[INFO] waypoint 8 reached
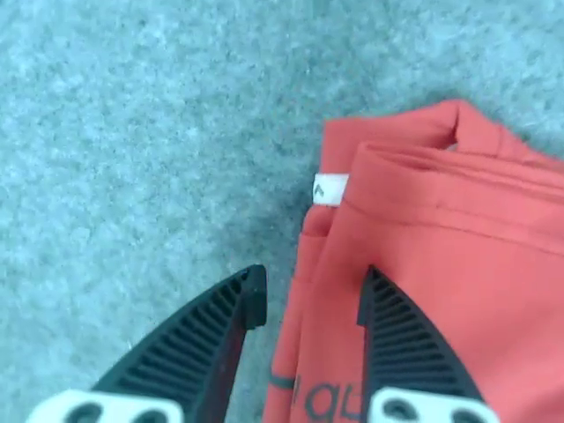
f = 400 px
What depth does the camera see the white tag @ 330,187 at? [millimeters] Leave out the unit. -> 142
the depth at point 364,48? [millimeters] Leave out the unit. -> 154
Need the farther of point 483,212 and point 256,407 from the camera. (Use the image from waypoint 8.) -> point 256,407
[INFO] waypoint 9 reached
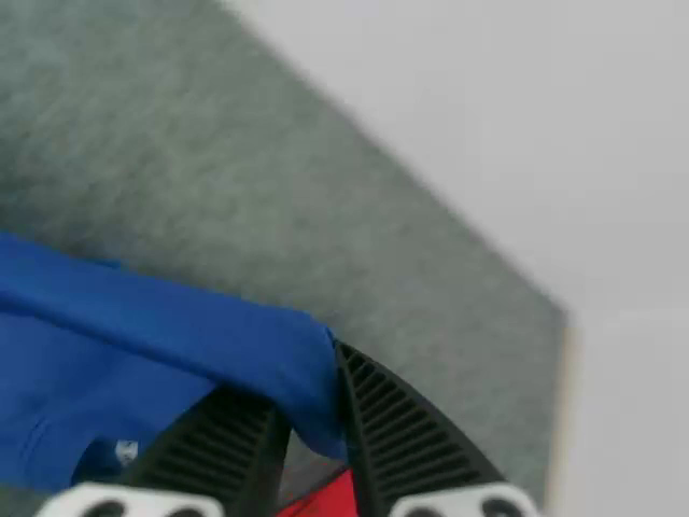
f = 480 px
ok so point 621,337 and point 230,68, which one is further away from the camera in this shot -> point 621,337
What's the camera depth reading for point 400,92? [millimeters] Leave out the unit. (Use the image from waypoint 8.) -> 155
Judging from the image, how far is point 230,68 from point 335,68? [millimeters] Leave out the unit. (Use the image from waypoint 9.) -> 78
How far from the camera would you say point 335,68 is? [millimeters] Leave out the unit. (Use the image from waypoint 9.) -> 374
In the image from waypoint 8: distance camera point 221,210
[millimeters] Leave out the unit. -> 153
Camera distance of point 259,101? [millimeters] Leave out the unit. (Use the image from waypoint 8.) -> 153
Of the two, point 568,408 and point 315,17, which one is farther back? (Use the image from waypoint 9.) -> point 568,408
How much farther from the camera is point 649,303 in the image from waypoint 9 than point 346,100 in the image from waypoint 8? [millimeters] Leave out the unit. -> 306
